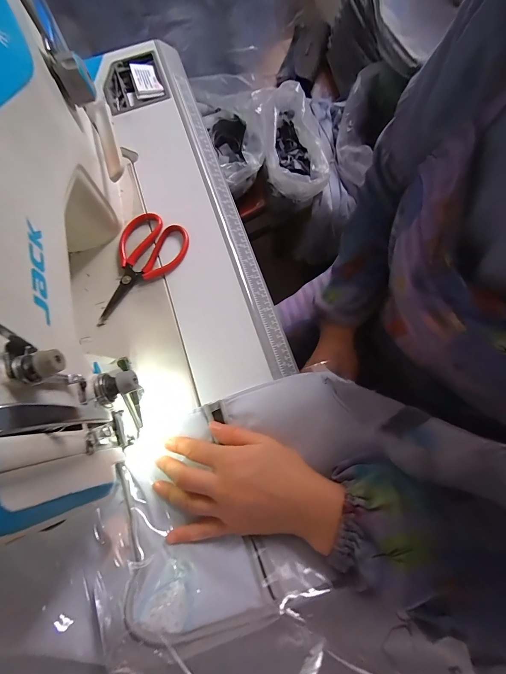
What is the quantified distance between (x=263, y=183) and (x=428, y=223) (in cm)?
68.4

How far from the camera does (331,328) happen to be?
42.1 centimetres

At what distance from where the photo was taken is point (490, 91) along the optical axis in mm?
209

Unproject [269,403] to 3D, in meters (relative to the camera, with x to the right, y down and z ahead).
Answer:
(0.019, 0.077, 0.336)

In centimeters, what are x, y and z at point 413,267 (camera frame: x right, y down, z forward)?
(16.4, -7.1, 29.6)

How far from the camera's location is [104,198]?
1.161 ft

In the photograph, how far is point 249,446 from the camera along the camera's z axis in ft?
0.973

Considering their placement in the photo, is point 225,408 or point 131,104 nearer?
point 225,408

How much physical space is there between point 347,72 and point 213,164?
2.501 ft

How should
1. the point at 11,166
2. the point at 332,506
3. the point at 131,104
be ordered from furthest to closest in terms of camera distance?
1. the point at 131,104
2. the point at 11,166
3. the point at 332,506

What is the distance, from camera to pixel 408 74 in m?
0.665

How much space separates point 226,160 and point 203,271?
0.476 metres

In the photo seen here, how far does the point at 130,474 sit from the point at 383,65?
3.336ft

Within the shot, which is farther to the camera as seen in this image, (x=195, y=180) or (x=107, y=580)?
(x=195, y=180)

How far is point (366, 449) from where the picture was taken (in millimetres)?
310

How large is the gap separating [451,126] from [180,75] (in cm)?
47.1

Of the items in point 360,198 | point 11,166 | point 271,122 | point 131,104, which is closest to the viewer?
point 11,166

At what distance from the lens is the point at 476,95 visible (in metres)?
0.217

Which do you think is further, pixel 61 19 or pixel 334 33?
pixel 334 33

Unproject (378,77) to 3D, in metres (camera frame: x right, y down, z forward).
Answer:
(0.312, -0.648, 0.728)

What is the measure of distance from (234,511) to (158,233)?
1.148 ft

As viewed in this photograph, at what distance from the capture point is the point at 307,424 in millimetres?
330

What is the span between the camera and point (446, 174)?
0.255 metres
